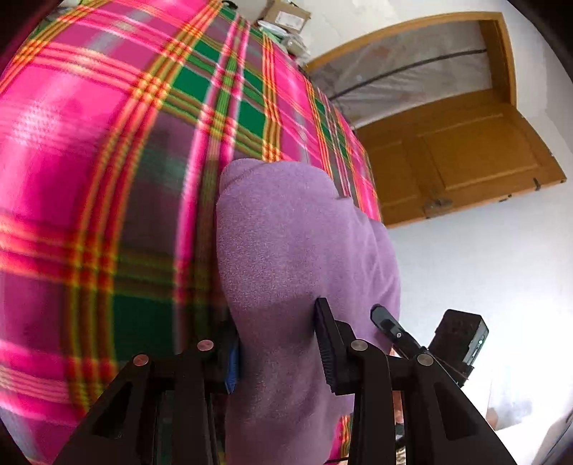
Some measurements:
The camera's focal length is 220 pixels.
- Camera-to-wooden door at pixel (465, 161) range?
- 37.5 inches
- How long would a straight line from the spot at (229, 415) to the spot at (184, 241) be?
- 4.2 inches
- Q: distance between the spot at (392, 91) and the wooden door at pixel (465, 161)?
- 32.5 inches
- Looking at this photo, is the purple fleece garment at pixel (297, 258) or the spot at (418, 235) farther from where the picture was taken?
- the spot at (418, 235)
